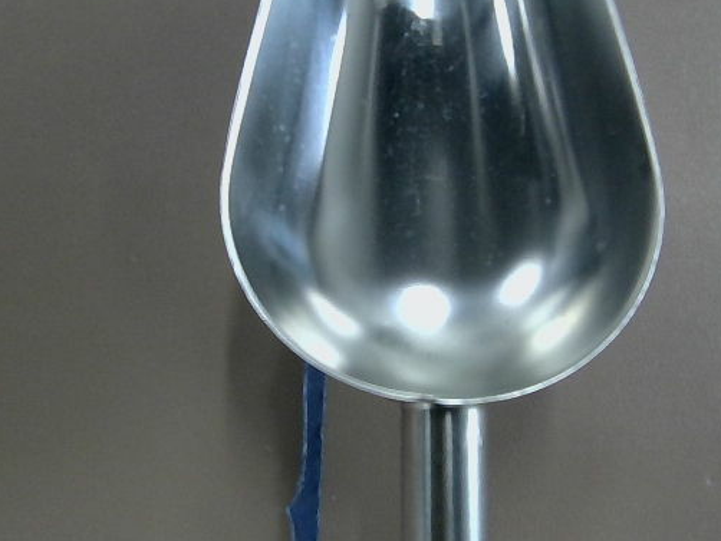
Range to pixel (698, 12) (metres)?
0.209 meters

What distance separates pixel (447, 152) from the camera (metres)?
0.173 meters

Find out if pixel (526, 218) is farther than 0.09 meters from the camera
Yes

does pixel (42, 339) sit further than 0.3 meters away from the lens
No

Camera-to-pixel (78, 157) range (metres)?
0.212 meters

